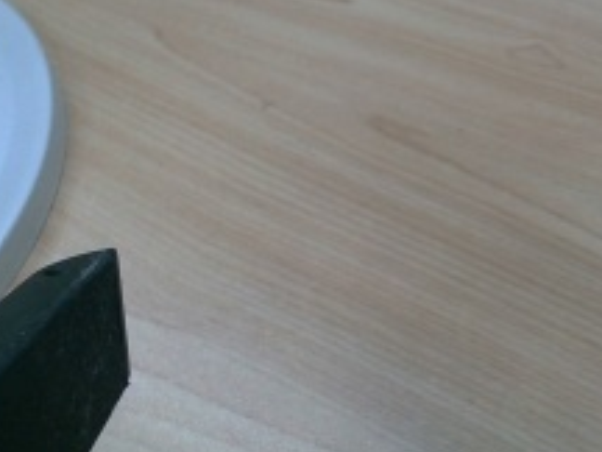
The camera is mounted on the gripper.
How far does pixel 218,361 lie from the point of view of this shot?
(A) 0.95 meters (B) 0.52 meters (C) 0.29 meters (D) 0.16 meters
D
Let me know the depth of pixel 600,316.
(A) 0.08 meters (B) 0.16 meters (C) 0.23 meters (D) 0.11 meters
B
I'd like the distance from the camera to pixel 68,15.
(A) 0.13 meters (B) 0.24 meters
B
